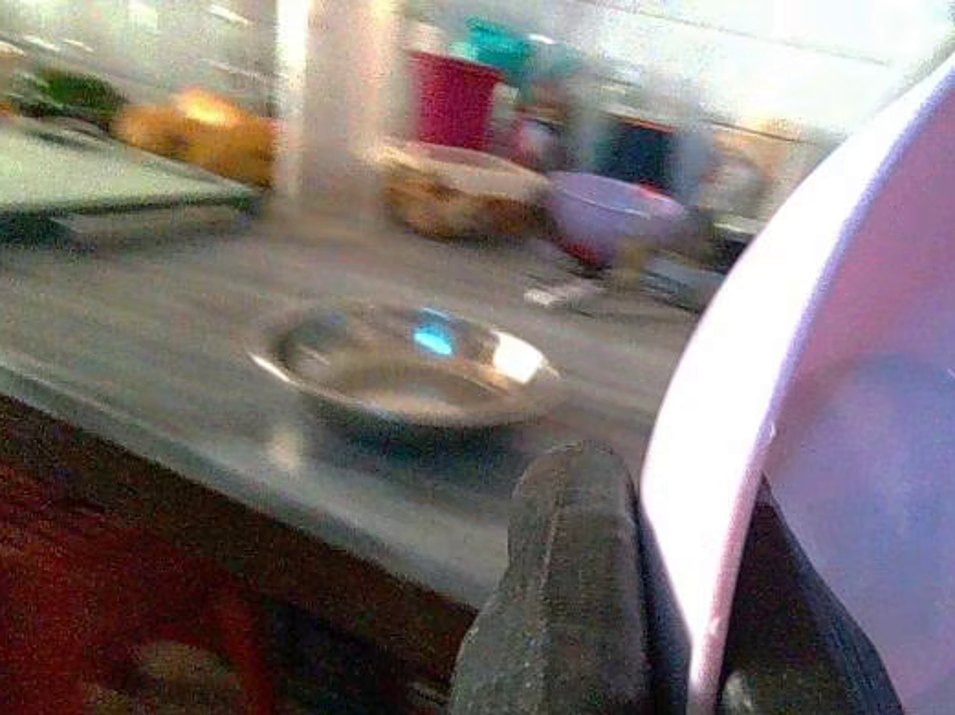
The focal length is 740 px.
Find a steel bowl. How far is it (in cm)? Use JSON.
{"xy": [374, 367], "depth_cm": 35.9}
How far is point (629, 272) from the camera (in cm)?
65.6
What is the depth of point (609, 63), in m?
0.820
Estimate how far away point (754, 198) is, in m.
0.758
